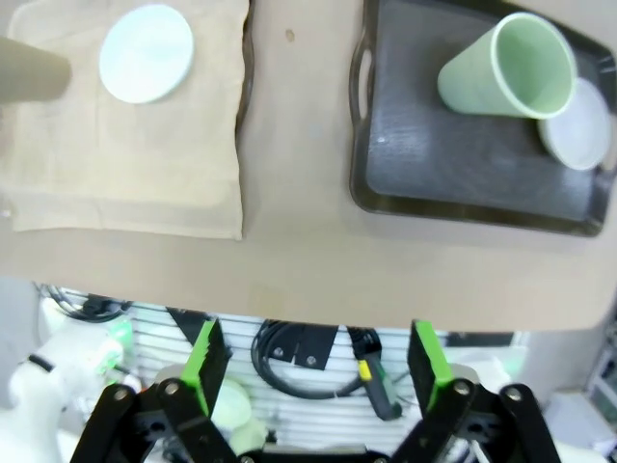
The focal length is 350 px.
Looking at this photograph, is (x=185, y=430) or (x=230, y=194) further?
(x=230, y=194)

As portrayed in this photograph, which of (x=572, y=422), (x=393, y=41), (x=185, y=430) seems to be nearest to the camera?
(x=185, y=430)

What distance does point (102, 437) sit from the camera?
71 mm

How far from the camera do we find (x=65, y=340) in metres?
0.535

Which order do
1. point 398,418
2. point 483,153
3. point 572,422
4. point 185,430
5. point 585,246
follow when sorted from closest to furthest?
point 185,430
point 483,153
point 585,246
point 398,418
point 572,422

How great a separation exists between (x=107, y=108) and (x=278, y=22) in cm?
23.9

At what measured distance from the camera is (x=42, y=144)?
1.258 ft

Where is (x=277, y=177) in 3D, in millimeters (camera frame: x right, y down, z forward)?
(-42, -72, 405)

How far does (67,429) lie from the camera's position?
2.381 ft

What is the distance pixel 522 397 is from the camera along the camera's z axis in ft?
0.283

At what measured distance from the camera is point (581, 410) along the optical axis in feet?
4.490

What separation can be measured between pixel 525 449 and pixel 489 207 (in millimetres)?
391

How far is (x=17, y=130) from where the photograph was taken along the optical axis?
1.227 ft

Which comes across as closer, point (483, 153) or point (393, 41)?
point (393, 41)

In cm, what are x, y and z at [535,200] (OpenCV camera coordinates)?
(29.8, -5.1, 40.3)

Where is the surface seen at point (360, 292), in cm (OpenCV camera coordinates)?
(6.0, 7.0, 44.4)

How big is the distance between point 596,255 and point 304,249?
46.2 cm

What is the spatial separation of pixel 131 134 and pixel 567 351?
213.3 cm

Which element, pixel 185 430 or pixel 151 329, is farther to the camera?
pixel 151 329

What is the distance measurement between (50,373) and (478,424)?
638mm

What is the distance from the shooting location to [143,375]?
0.660 metres

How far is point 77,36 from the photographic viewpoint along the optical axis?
343 mm

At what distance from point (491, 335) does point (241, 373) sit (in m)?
0.502
